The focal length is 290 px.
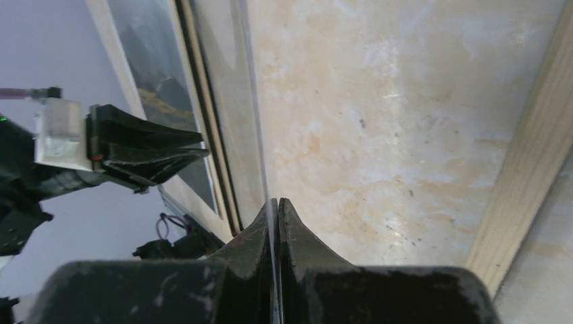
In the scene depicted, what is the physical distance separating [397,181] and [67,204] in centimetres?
87.3

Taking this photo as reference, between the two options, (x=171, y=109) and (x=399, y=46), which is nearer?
(x=399, y=46)

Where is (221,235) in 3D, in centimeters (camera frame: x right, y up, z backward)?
(-12.9, -14.3, -58.1)

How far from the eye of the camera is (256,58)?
0.853 feet

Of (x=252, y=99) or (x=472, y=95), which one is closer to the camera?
(x=472, y=95)

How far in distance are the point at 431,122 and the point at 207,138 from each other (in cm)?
30.4

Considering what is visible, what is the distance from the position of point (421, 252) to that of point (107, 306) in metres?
0.22

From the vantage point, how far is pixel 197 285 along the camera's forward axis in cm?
3.2

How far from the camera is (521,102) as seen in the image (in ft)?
0.42

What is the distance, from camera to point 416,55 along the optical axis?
6.03 inches

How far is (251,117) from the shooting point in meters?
0.31

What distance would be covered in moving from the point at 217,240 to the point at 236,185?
25.4cm

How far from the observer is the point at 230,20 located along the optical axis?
0.27 m

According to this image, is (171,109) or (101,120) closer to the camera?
(101,120)

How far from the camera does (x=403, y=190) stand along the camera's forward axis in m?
0.20

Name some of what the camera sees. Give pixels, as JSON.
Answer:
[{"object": "clear sheet", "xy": [253, 100]}]

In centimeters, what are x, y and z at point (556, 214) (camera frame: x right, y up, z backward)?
(12.6, -2.4, -13.5)

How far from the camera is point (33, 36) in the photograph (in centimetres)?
64.9
